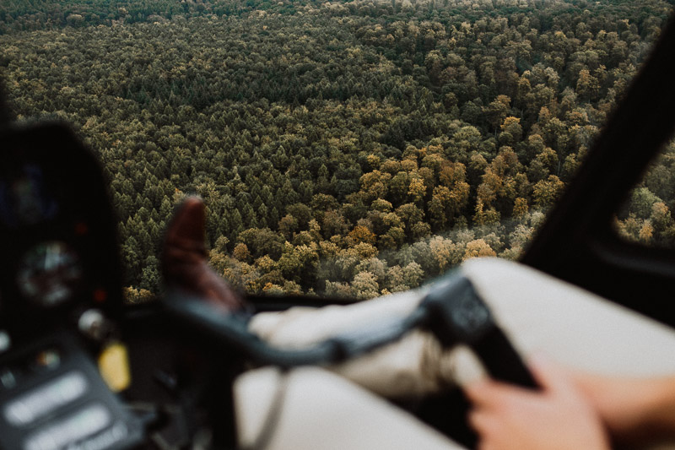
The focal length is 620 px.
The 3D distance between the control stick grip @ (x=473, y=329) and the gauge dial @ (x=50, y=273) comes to 518 millimetres.
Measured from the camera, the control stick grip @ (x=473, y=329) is 643 millimetres away.
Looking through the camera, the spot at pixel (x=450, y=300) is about 648 millimetres away.
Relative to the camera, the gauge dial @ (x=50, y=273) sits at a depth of 768 millimetres.
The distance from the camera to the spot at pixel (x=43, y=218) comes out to 737 millimetres.
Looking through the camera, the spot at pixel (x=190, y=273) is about 934 millimetres away.
